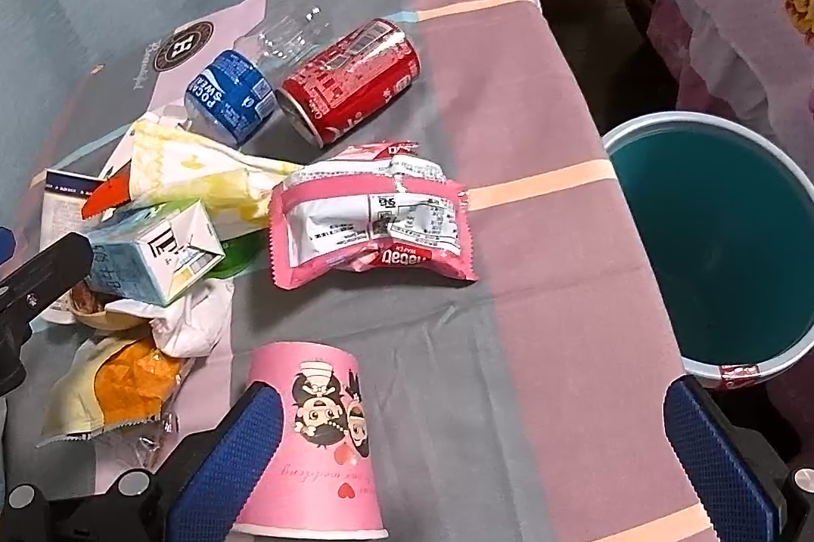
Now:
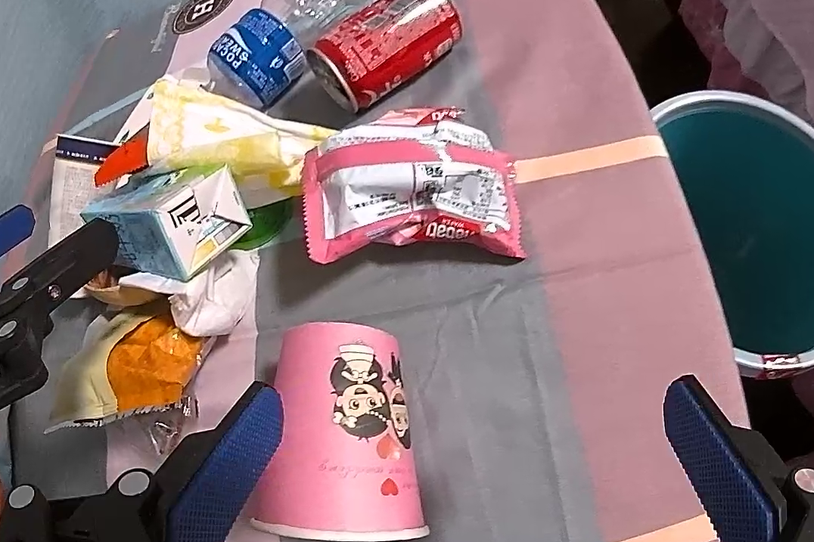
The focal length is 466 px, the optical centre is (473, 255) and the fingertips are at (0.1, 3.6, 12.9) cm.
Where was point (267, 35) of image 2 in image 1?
[238, 76]
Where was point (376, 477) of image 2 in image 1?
[333, 481]
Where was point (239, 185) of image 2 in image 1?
[213, 218]
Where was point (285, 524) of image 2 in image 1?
[253, 523]
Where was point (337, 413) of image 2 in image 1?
[298, 423]
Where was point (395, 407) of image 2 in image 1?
[352, 418]
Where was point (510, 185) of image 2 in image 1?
[462, 213]
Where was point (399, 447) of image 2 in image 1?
[356, 455]
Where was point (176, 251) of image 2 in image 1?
[156, 279]
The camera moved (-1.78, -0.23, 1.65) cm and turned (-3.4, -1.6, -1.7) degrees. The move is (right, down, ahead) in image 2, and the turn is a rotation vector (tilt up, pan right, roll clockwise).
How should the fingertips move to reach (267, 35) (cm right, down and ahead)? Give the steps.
Match in image 1: (238, 76)
Lens distortion: too large to triangulate
Depth ~ 26.2 cm
Right of the camera ~ -13.6 cm
Down from the camera ~ -14.5 cm
From the fingertips = (right, down, depth) - fingertips = (-13.6, -14.5, 26.2) - (0.1, 3.6, 12.9) = (-13.7, -18.1, 13.3) cm
Between the fingers? no
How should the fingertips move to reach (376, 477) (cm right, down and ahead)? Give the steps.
Match in image 1: (333, 481)
Lens distortion: too large to triangulate
Depth ~ 15.3 cm
Right of the camera ~ -3.5 cm
Down from the camera ~ 8.1 cm
From the fingertips = (right, down, depth) - fingertips = (-3.5, 8.1, 15.3) - (0.1, 3.6, 12.9) = (-3.6, 4.5, 2.4) cm
Between the fingers? no
